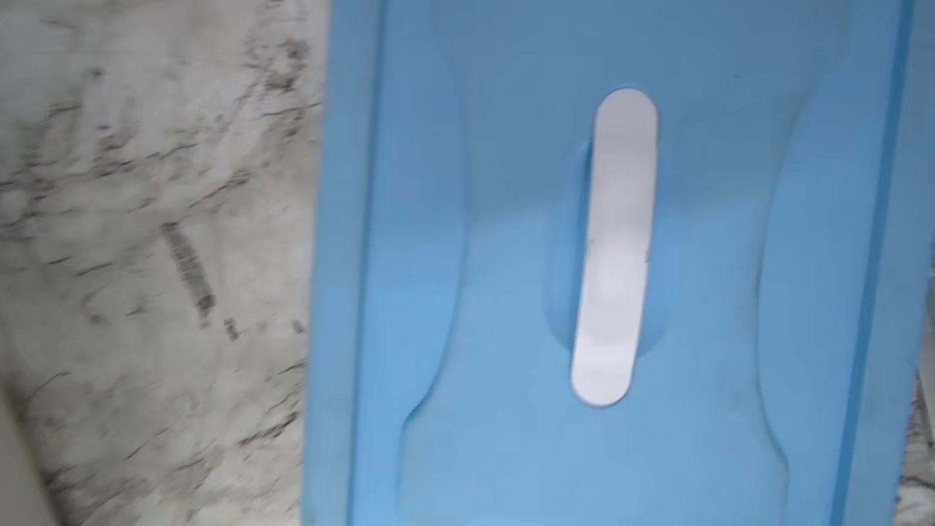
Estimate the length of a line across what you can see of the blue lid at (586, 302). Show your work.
Actual size ≈ 23.9 cm
Edge pixels: (311, 283), (922, 326)
Size in pixels = √((922 − 311)² + (326 − 283)²) = 613 px
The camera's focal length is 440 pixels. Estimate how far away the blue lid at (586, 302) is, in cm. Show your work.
Depth = focal length × actual size / size in pixels = 440 × 23.9 / 613 = 17.2 cm
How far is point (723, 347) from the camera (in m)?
0.173
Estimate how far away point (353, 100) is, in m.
0.173
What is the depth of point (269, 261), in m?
0.194
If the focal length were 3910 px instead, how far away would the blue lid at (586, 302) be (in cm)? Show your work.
Depth = focal length × actual size / size in pixels = 3910 × 23.9 / 613 = 152.4 cm
